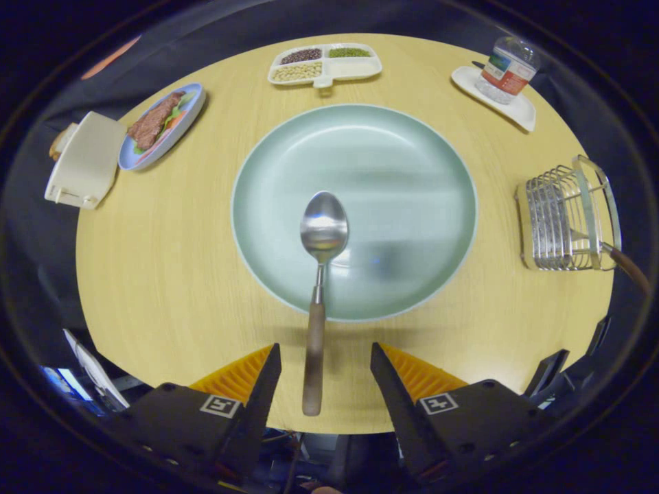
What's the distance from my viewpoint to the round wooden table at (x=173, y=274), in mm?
205
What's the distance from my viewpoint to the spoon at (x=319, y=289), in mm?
162
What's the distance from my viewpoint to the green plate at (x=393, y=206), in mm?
178
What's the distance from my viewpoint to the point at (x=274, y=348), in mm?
135
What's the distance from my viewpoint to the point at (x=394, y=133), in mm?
178
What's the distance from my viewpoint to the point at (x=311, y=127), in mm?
184
